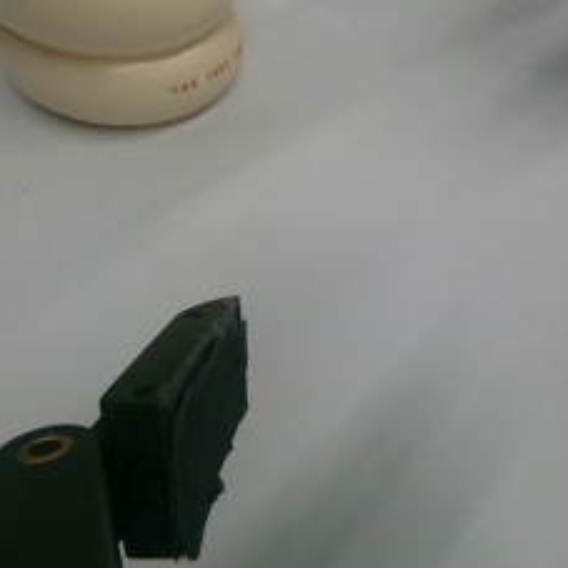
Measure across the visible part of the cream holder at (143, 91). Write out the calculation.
Real size ≈ 8.9 cm
Edges: (9, 75), (237, 65)
Size in the image = sqrt((237 - 9)^2 + (75 - 65)^2) = 228 px
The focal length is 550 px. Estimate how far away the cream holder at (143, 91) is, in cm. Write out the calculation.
Depth = focal length * real size / size in the image = 550 * 8.9 / 228 = 21.5 cm
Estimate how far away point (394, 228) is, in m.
0.226
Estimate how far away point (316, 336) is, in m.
0.191
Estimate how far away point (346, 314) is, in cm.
19.9
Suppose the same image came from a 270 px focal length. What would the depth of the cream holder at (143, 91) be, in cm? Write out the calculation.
Depth = focal length * real size / size in the image = 270 * 8.9 / 228 = 10.5 cm
